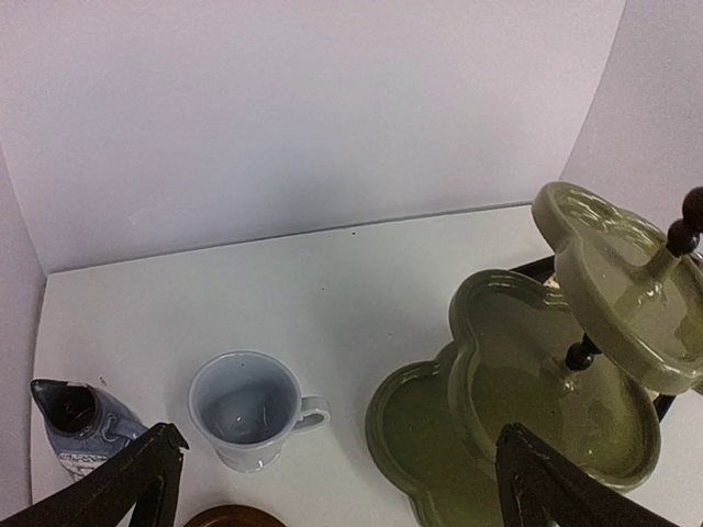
Q1. How much reach is still needed along the approach axis to get level with the pale blue cup @ (244, 410)? Tell me briefly.
A1. Still 162 mm.

Q2. how far is the stand @ (549, 362) in front of gripper along the direction its pointing
Tell me briefly.
A2. Roughly 149 mm ahead of the tips.

Q3. How far is the pale blue cup @ (244, 410) laterally from where the fingertips are? Tell me briefly.
A3. Just about 88 mm to the left.

